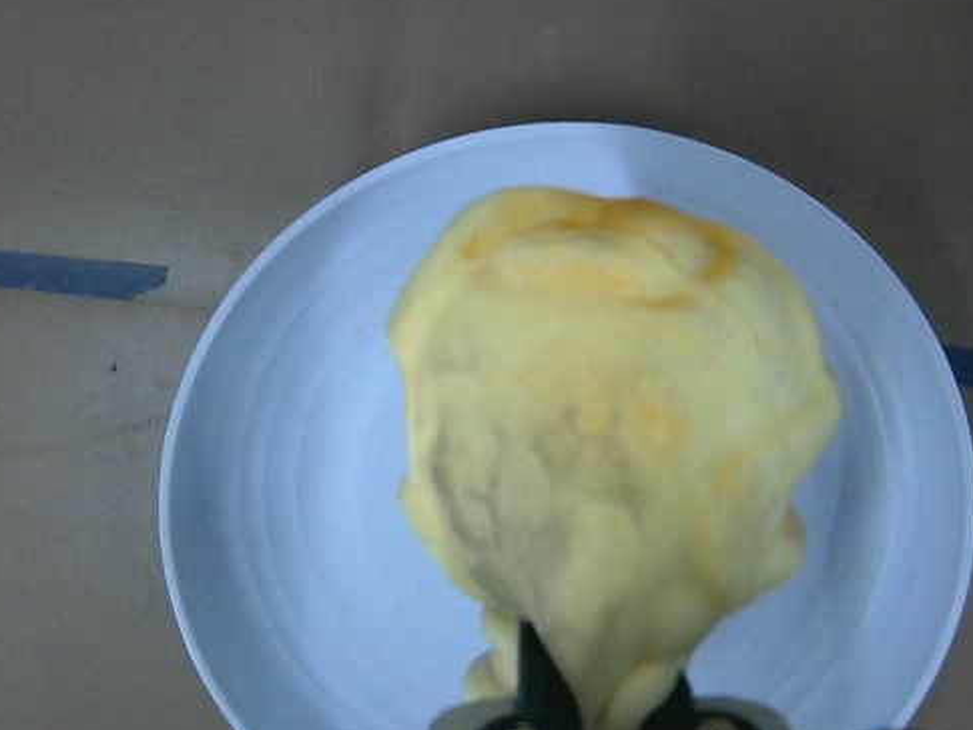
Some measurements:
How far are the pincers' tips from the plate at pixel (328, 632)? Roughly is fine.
approx 0.12 m
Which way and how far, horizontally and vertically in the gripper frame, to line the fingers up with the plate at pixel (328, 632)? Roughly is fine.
0.06 m left; 0.04 m down
